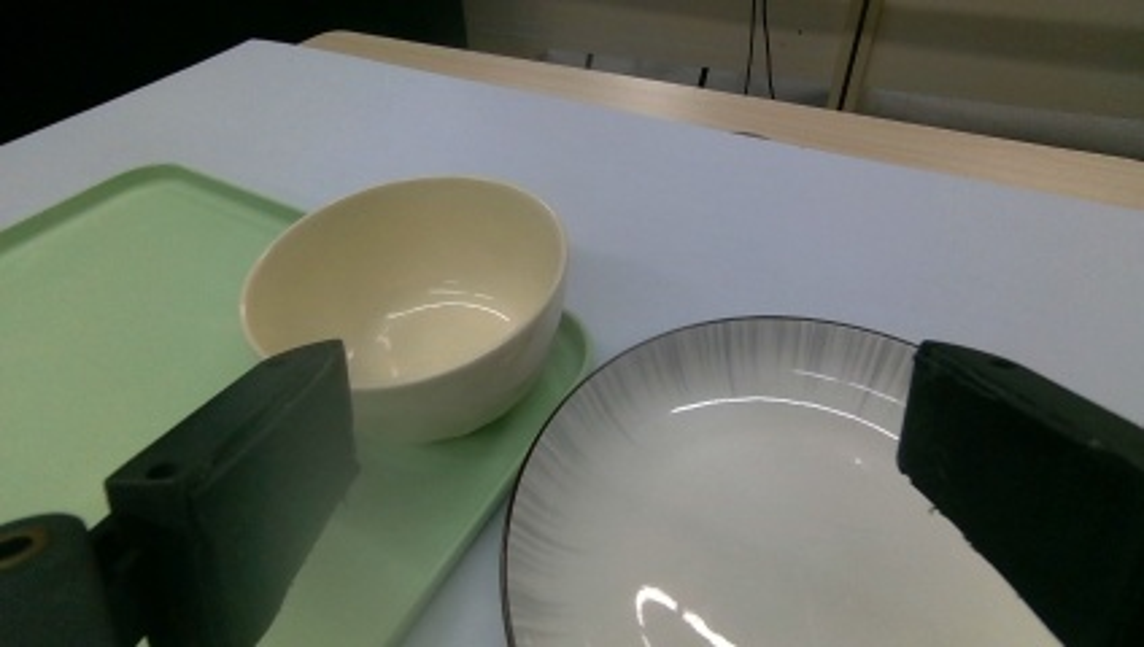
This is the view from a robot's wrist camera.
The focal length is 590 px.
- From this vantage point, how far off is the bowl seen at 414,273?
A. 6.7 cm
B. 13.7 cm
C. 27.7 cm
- C. 27.7 cm
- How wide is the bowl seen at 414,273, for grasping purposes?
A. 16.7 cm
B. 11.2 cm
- B. 11.2 cm
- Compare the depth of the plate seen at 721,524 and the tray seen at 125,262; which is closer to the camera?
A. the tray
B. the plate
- B. the plate
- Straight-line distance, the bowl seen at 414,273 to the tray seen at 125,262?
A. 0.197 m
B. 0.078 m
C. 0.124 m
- A. 0.197 m
